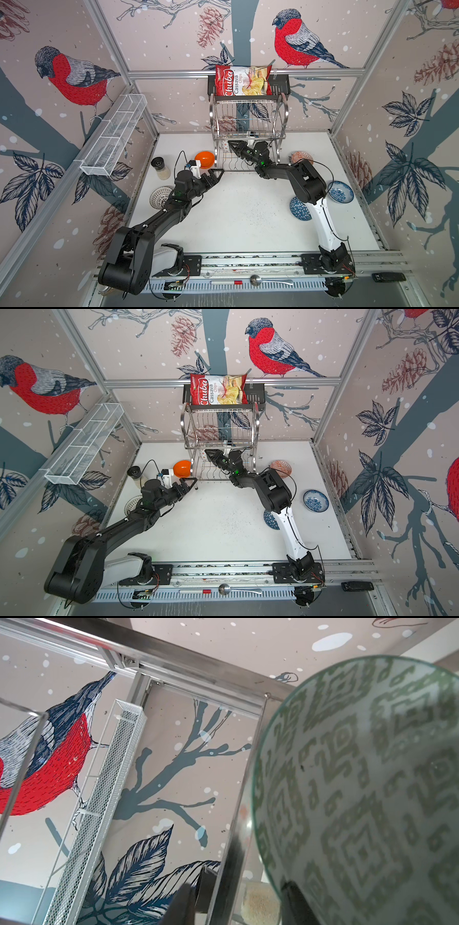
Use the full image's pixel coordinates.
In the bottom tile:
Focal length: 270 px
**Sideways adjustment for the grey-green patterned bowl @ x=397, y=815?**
right 87 mm

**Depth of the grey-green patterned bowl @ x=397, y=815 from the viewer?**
approximately 147 mm

